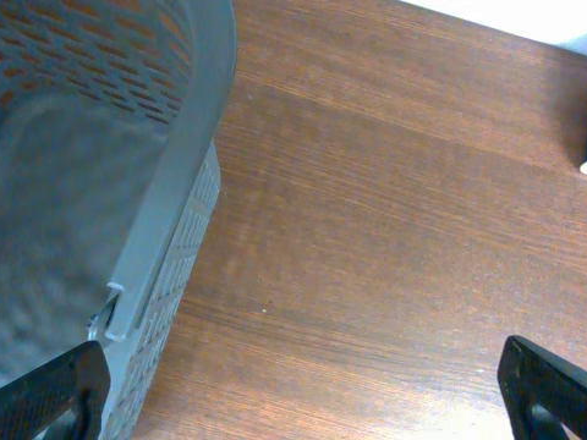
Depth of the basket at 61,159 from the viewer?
424 millimeters
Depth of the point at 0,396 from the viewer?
68 millimeters
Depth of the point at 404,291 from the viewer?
436 millimeters
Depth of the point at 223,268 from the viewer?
437 millimeters
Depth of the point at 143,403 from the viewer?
423 millimeters
